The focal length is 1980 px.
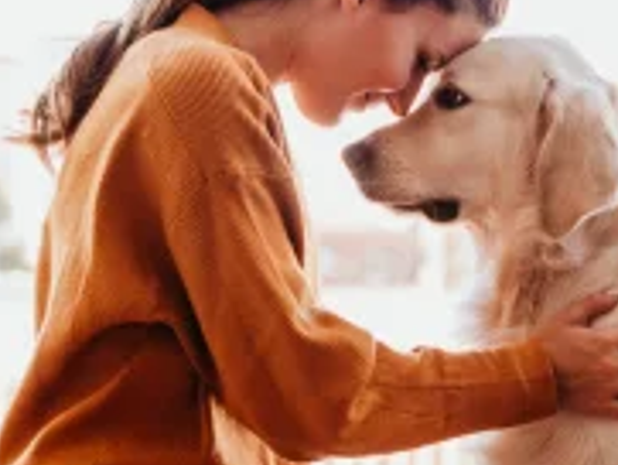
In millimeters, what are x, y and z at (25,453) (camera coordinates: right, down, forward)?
(-245, 192, 1759)

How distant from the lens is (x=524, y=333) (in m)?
1.93

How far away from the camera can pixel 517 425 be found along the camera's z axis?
181cm

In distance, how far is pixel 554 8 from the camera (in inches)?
113

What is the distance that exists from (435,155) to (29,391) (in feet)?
1.53

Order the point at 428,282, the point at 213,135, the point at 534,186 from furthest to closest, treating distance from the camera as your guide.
1. the point at 428,282
2. the point at 534,186
3. the point at 213,135

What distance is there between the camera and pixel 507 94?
6.30 ft

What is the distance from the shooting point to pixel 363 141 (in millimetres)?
1961

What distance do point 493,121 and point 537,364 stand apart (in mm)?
273

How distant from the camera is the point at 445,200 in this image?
6.49 ft

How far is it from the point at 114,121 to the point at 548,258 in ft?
1.59

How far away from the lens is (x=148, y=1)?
194cm

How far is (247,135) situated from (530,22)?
4.17 feet

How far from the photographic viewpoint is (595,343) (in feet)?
5.92

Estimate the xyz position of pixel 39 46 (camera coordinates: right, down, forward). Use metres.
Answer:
(-0.39, -0.27, 2.95)

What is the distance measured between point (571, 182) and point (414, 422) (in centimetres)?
33

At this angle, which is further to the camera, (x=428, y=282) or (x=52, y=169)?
(x=428, y=282)

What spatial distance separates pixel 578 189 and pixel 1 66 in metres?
1.28

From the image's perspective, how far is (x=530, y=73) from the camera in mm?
1918

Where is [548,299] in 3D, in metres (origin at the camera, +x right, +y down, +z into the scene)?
(0.24, 0.07, 1.95)

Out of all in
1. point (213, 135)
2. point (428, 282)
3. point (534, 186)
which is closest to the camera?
point (213, 135)

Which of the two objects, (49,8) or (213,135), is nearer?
(213,135)

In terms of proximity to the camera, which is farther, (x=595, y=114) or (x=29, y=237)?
(x=29, y=237)
